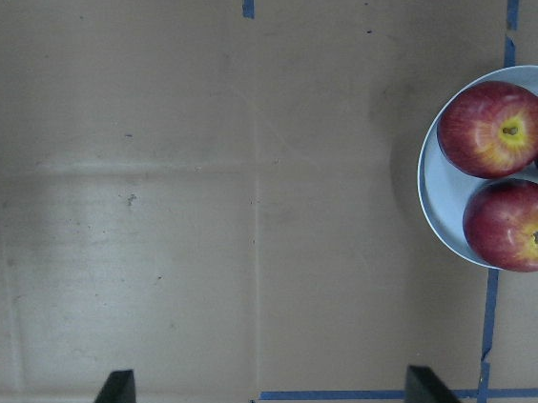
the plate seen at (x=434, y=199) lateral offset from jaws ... 169 mm to the right.
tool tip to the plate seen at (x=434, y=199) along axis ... 253 mm.
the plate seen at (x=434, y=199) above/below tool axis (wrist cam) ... 51 mm up.
